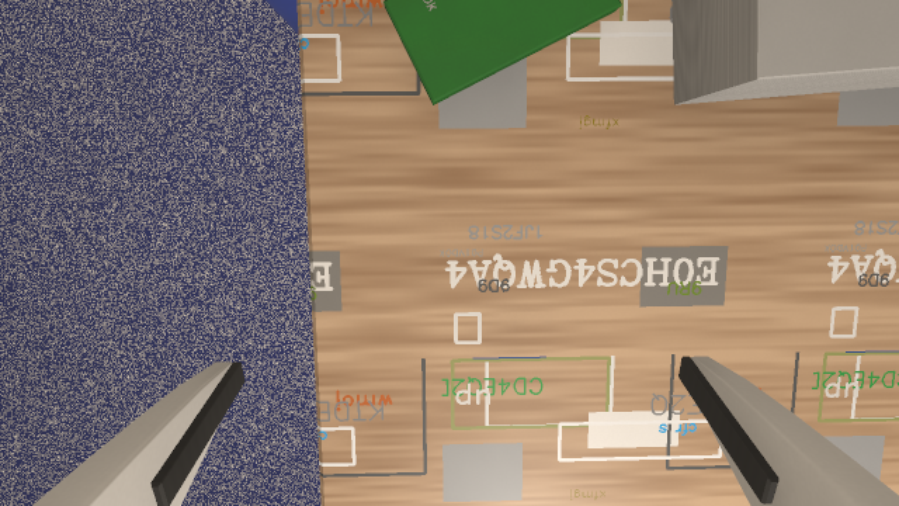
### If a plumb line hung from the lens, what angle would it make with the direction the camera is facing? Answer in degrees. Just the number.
8

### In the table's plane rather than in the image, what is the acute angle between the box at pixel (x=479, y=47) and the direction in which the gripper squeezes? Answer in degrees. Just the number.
26

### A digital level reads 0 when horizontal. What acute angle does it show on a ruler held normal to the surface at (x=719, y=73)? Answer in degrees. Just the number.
0

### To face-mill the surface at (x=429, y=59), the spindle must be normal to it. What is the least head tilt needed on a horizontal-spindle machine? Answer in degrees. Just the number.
90

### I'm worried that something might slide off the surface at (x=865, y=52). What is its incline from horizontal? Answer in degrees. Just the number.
0

